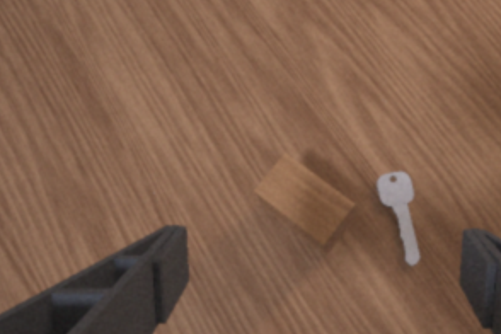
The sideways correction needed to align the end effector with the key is 4.0 cm right.
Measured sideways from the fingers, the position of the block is 0.9 cm left.
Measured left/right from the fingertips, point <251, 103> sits 4.3 cm left.
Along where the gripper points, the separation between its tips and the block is 10.9 cm.
